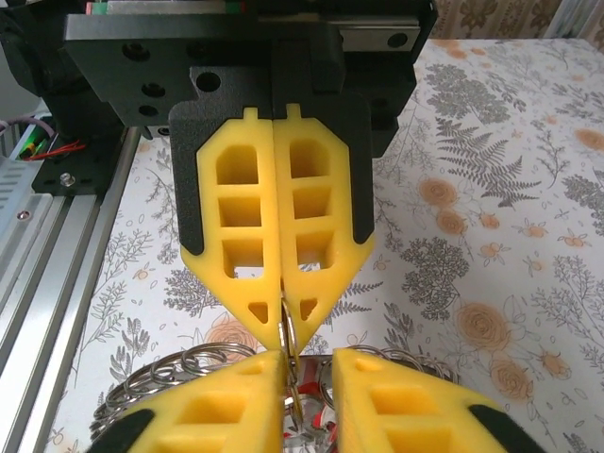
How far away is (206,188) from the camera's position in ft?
0.307

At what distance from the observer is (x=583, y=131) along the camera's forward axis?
0.460 metres

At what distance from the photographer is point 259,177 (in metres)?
0.095

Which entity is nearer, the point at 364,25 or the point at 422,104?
the point at 364,25

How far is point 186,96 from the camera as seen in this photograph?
11.3 cm

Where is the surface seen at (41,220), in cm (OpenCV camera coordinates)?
(-24.8, -0.6, 34.2)

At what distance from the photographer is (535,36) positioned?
28.22 inches

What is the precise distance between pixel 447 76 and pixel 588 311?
37.5 cm

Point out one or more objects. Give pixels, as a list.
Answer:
- ring (287,330)

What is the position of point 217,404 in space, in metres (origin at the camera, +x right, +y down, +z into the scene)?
(-0.017, 0.035, 0.072)

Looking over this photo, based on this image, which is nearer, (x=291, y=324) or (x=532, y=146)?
(x=291, y=324)

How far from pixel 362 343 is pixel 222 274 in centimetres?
20.8

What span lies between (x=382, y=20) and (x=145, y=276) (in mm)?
273

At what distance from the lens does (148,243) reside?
1.080 feet

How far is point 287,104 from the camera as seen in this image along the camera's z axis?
96mm

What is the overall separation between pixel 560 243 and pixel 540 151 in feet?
0.463

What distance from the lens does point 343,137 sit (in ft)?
0.320

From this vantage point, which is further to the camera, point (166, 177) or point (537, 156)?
point (537, 156)
